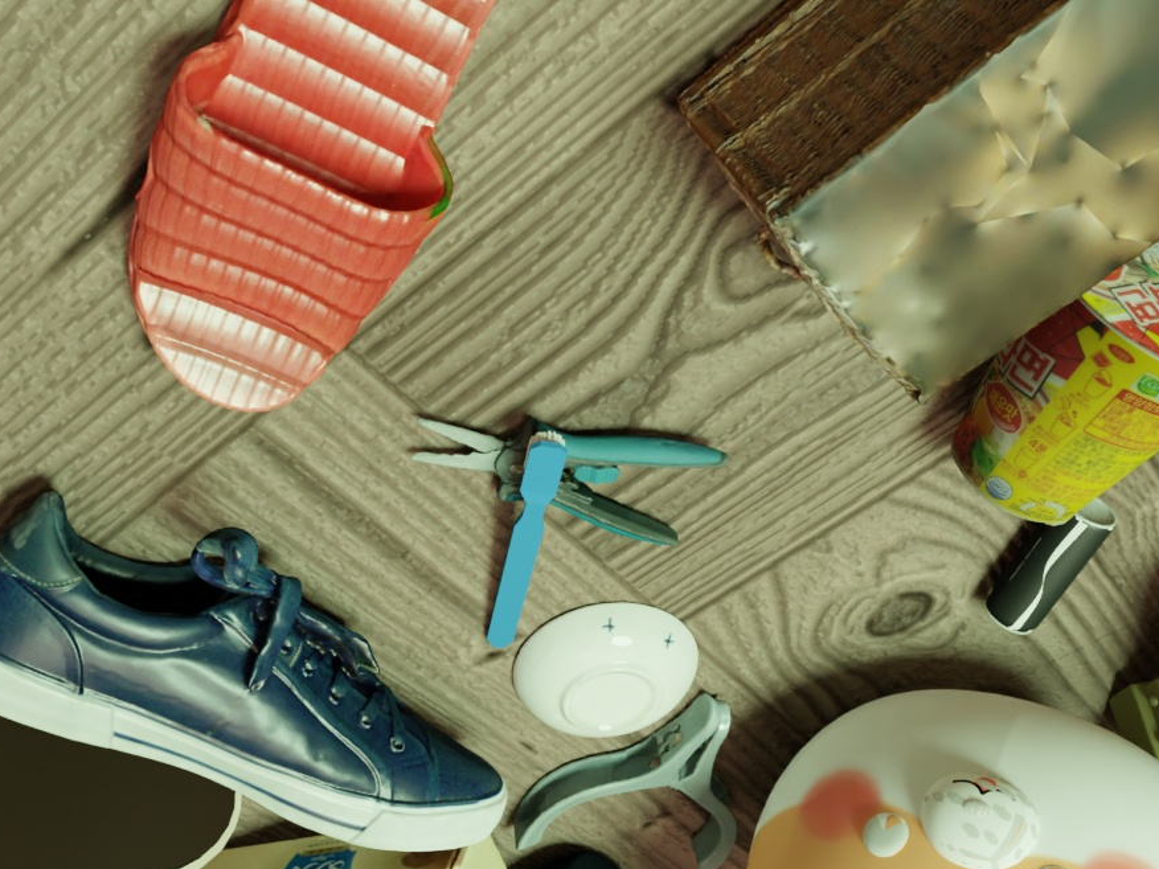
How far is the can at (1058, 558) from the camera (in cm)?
64.5
